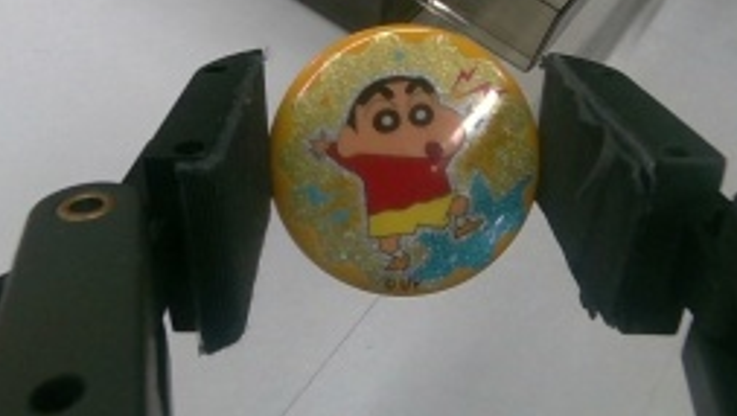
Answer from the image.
Input: Quick check: how far is the surface at (409, 338) from the surface at (266, 45)? Report lengths in centimetres.
Output: 14.7 cm
Input: Quick check: how far is the surface at (415, 205) from the surface at (74, 126)? Report lengths in centimetres.
Output: 20.8 cm
Input: Quick check: how far is the surface at (557, 251) from the surface at (464, 4)? Report lengths in centimetres.
Output: 10.2 cm
Input: Which is further off, the surface at (557, 251) or the surface at (415, 205)?
Output: the surface at (557, 251)
Input: The surface at (266, 45) nearer to the lens than the surface at (409, 338)? Reply YES or NO.
Output: NO
